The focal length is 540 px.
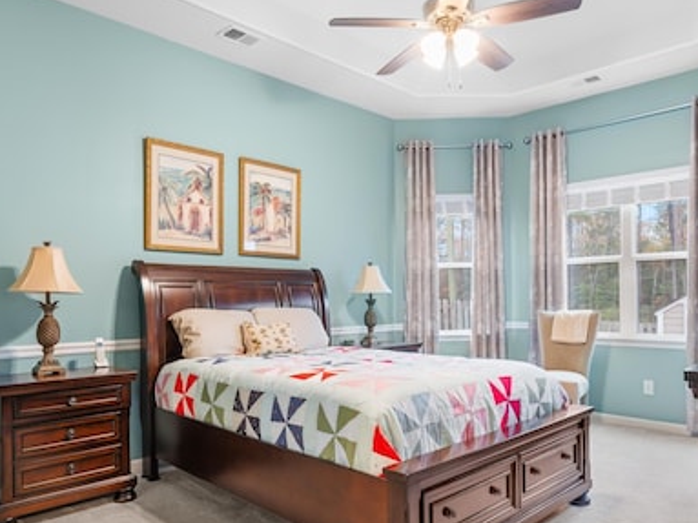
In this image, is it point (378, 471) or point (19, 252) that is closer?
point (378, 471)

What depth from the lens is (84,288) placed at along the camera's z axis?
361 cm

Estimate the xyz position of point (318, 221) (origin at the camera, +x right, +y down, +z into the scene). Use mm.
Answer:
(-291, -367, 5166)

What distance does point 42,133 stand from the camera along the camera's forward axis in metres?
3.47

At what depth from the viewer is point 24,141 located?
11.1ft

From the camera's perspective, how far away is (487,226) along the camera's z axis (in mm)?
5707

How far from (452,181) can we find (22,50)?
4.03 m

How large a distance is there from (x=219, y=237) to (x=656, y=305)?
3965 millimetres

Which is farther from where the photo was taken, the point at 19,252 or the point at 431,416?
the point at 19,252

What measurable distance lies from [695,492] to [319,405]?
248 centimetres

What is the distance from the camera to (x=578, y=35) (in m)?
4.70

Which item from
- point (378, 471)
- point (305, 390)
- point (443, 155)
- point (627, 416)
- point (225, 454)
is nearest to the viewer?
point (378, 471)

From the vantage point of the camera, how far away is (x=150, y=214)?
3.97 meters

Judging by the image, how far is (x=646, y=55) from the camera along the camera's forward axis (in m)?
4.51

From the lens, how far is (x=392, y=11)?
4296 mm

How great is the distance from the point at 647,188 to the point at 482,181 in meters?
1.54

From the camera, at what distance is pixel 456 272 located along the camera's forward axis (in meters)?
5.99

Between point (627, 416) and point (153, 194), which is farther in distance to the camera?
point (627, 416)

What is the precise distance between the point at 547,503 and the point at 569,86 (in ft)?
12.7

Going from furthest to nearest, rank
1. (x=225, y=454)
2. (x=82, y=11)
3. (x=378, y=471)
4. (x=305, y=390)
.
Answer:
(x=82, y=11), (x=225, y=454), (x=305, y=390), (x=378, y=471)

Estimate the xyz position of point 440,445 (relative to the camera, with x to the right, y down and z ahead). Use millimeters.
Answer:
(395, 799, 2299)

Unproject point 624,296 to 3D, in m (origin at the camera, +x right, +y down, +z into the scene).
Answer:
(2.62, 0.34, 5.14)

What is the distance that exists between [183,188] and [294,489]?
2514 mm
